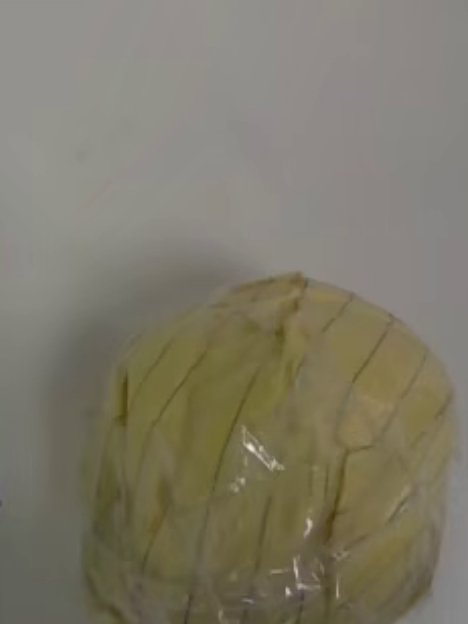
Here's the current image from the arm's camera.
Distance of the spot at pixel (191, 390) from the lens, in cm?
11.9 cm
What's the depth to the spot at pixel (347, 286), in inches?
7.1 in
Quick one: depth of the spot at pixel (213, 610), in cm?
11.3 cm
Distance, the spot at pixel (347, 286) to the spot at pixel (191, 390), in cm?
7.1 cm
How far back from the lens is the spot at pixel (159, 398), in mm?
122 mm
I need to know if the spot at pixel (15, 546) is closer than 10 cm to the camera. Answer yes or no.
no
